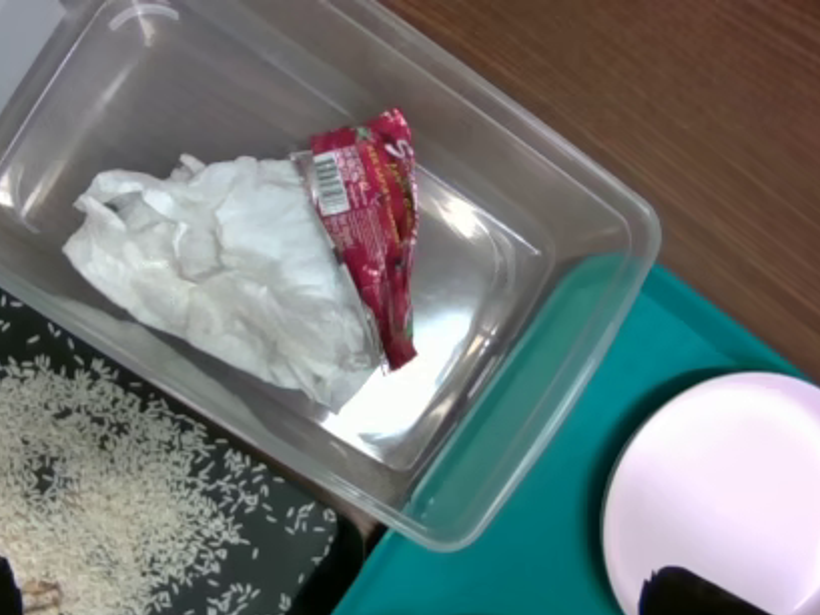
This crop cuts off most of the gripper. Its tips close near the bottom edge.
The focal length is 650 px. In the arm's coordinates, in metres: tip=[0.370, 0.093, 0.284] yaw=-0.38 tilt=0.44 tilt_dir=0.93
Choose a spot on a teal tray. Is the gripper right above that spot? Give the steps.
Teal tray: at (516, 591)
Spot straight below the gripper: (274, 403)
Error right in the picture ≈ 0.148 m
Error up in the picture ≈ -0.118 m
Picture right, in the arm's axes = (cos(yaw), sin(yaw)) = (cos(-0.38), sin(-0.38)) = (0.929, -0.371)
Picture up, in the arm's axes = (-sin(yaw), cos(yaw)) = (0.371, 0.929)
Move = error right × picture right + error up × picture up = 0.148 × (0.929, -0.371) + (-0.118) × (0.371, 0.929) = (0.094, -0.165) m
New position = tip + move = (0.370, 0.093) + (0.094, -0.165) = (0.464, -0.072) m
Length of the move = √(0.094² + (-0.165)²) = 0.190 m
Lined up (within 0.02 m)? 0.190 ≥ 0.02, so no
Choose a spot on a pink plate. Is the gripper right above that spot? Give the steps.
Pink plate: at (746, 491)
Spot straight below the gripper: (274, 403)
Error right in the picture ≈ 0.298 m
Error up in the picture ≈ -0.058 m
Picture right, in the arm's axes = (cos(yaw), sin(yaw)) = (cos(-0.38), sin(-0.38)) = (0.929, -0.371)
Picture up, in the arm's axes = (-sin(yaw), cos(yaw)) = (0.371, 0.929)
Move = error right × picture right + error up × picture up = 0.298 × (0.929, -0.371) + (-0.058) × (0.371, 0.929) = (0.255, -0.164) m
New position = tip + move = (0.370, 0.093) + (0.255, -0.164) = (0.625, -0.071) m
Length of the move = √(0.255² + (-0.164)²) = 0.303 m
Lined up (within 0.02 m)? 0.303 ≥ 0.02, so no
